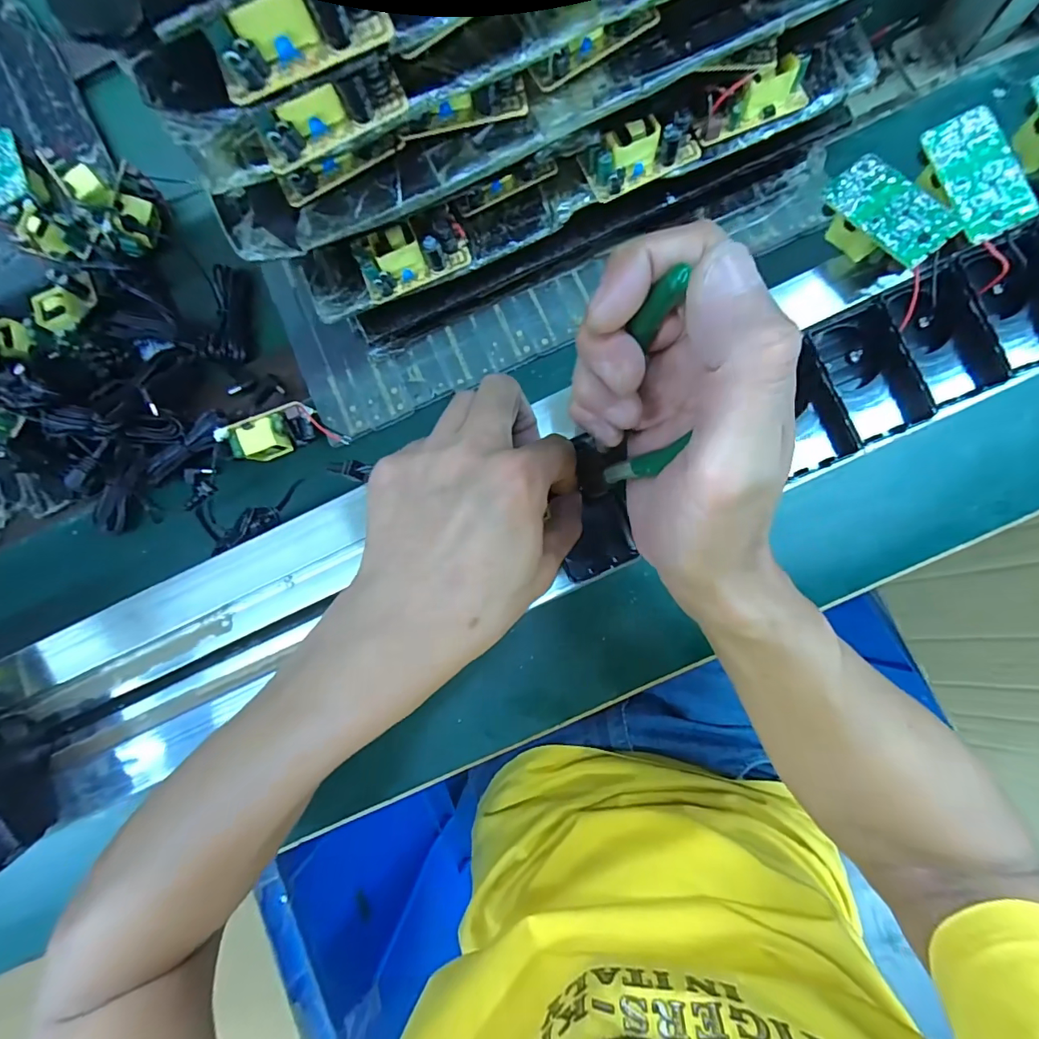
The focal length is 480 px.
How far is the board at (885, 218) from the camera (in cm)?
25.8
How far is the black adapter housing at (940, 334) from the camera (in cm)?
26.6
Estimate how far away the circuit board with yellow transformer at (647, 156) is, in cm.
27.1
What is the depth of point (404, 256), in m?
0.267
